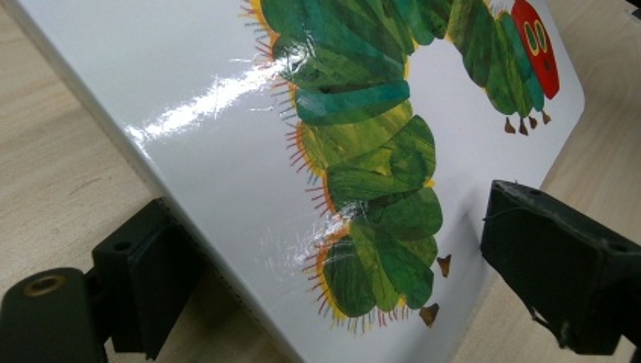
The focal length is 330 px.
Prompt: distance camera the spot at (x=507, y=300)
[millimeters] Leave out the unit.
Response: 118

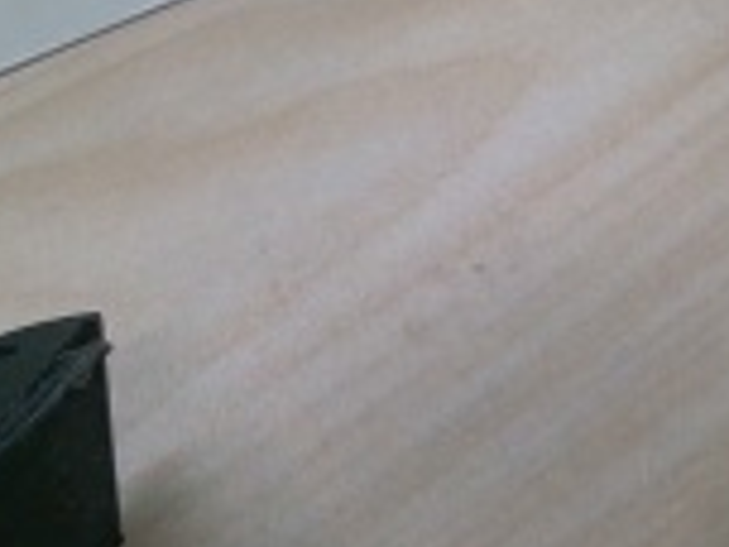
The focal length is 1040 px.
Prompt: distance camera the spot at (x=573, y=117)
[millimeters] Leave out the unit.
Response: 128

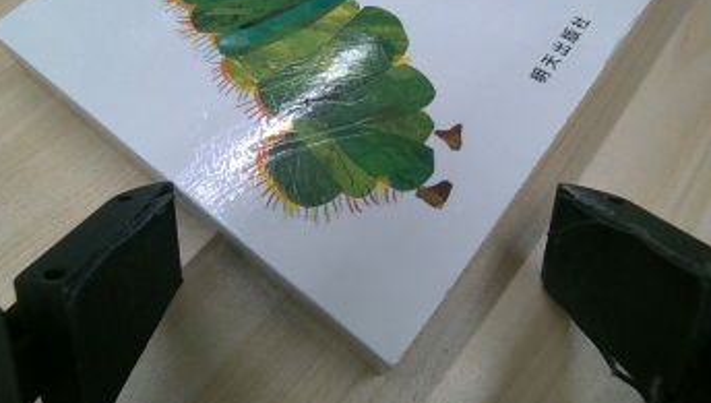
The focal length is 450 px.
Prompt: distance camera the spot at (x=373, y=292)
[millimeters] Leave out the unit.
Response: 80

